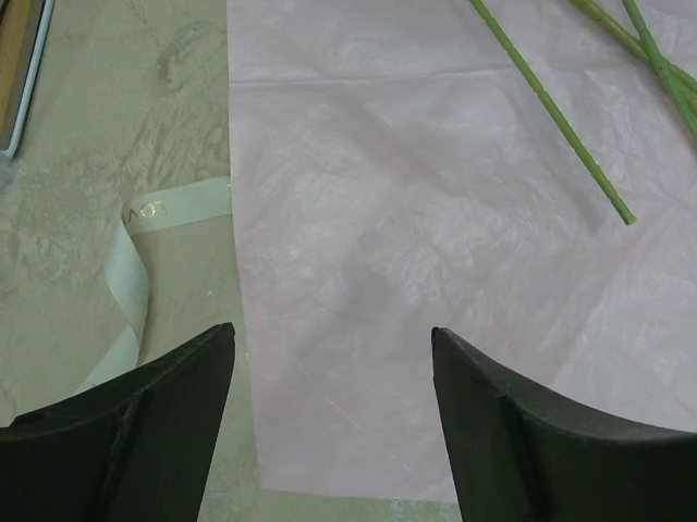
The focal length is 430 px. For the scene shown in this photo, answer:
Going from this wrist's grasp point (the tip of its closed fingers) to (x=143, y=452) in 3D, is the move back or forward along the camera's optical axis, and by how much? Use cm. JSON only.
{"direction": "back", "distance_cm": 6.6}

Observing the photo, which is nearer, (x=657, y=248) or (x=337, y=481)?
(x=657, y=248)

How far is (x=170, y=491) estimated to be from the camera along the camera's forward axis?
3.75 inches

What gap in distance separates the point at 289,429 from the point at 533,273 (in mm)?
187

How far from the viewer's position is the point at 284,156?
0.27 metres

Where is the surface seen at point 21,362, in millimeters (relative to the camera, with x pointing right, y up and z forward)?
(-236, -69, 296)

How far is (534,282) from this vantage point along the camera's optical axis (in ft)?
0.86

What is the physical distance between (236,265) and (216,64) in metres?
0.13

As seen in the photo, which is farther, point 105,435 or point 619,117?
point 619,117

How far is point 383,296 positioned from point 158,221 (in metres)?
0.16

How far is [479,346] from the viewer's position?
26.8cm

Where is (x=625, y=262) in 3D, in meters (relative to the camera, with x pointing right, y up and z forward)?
(0.165, 0.001, 0.257)

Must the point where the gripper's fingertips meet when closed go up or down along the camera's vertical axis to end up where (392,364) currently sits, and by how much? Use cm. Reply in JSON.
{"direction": "down", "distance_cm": 4.0}

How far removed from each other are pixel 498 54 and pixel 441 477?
0.884ft

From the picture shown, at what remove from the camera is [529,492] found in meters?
0.07

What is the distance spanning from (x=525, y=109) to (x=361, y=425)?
0.737 ft

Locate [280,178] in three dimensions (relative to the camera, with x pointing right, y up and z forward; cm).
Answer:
(-4.8, 5.5, 27.1)

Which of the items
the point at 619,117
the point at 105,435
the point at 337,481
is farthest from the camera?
the point at 337,481

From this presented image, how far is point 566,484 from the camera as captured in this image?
5.7 cm

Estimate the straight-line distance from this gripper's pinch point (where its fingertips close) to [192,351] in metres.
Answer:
0.05

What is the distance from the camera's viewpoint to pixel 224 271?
0.28 meters

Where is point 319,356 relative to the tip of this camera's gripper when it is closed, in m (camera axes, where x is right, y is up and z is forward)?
(-0.015, -0.035, 0.128)

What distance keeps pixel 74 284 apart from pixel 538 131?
321 mm

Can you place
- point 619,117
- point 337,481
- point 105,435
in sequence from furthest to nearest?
point 337,481 > point 619,117 > point 105,435

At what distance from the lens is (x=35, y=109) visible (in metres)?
0.28

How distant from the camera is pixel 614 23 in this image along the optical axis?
247 mm

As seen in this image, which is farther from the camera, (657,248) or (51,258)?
(51,258)
